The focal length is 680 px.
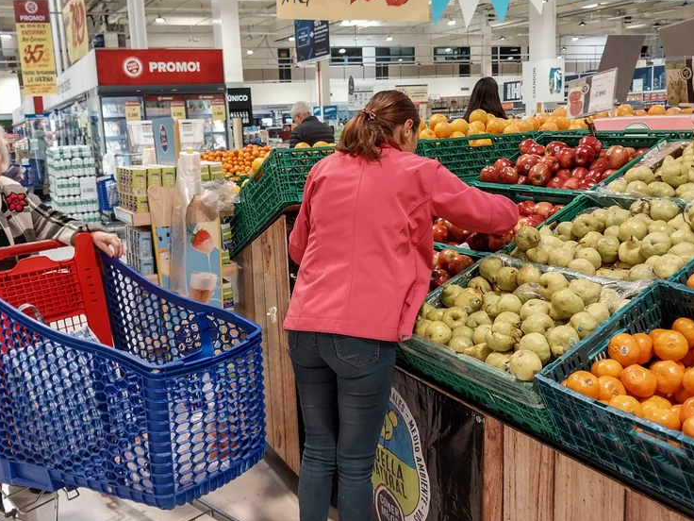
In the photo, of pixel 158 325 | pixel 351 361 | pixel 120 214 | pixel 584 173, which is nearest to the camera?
pixel 351 361

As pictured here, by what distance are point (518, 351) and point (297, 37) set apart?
9.11 meters

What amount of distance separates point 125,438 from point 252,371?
0.43 metres

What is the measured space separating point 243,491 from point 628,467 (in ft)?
6.80

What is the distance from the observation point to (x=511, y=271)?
2.25 meters

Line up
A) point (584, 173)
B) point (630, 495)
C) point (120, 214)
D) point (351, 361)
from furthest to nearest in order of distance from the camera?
point (120, 214) > point (584, 173) > point (351, 361) > point (630, 495)

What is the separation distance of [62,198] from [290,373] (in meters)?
9.57

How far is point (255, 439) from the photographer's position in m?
2.14

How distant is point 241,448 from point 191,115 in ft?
31.8

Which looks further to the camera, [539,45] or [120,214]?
[539,45]

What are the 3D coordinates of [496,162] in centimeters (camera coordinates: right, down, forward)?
(69, -46, 323)

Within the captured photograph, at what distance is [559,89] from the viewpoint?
1613cm

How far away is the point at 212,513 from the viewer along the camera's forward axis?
257 centimetres

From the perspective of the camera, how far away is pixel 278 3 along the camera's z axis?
3.65 m

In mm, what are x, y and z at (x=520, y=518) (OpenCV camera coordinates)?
(463, 689, 1854)

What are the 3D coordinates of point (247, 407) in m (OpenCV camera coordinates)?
(-0.31, 0.46, 2.11)

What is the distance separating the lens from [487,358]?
6.32 feet

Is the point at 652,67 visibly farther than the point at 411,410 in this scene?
Yes

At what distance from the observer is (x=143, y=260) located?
3524mm

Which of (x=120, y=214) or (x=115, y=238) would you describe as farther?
(x=120, y=214)

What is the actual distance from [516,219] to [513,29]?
29245 millimetres

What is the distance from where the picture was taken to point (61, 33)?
15.8 meters

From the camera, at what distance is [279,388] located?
127 inches
